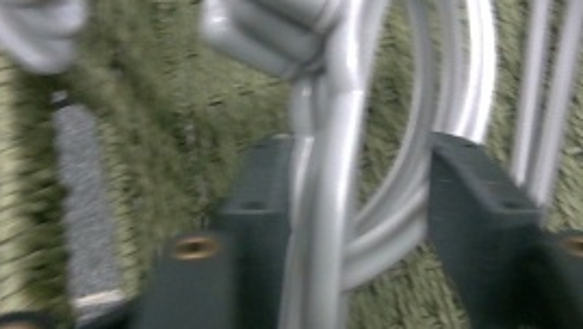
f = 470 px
lens-to-spot at (514,3) distance: 7.8 in
spatial distance the spot at (514,3) to the spot at (144,239): 7.0 in
the spot at (250,245) range from camera: 3.0 in
depth of the spot at (185,59): 8.6 in
